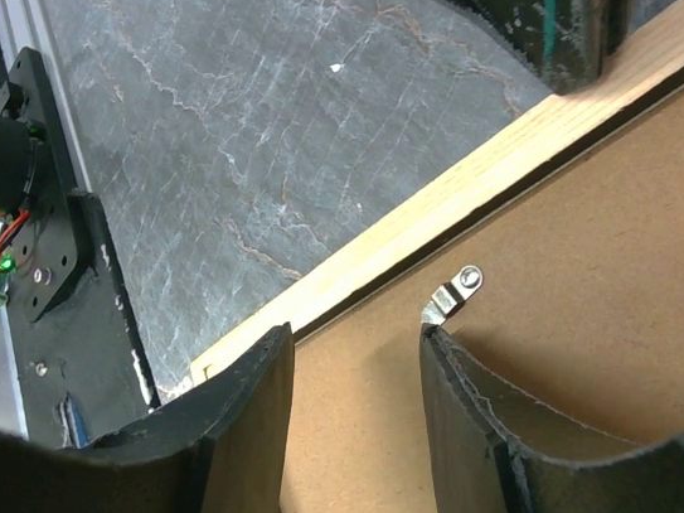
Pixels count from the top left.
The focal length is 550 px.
How far does the surface at (x=96, y=156) lie from the point of view of this shot, in metres? approximately 0.329 metres
does the surface at (x=493, y=430) sit closer to the lens than the surface at (x=421, y=151) does yes
What's the distance between the surface at (x=421, y=151) and the surface at (x=130, y=483), in metres? approximately 0.153 metres
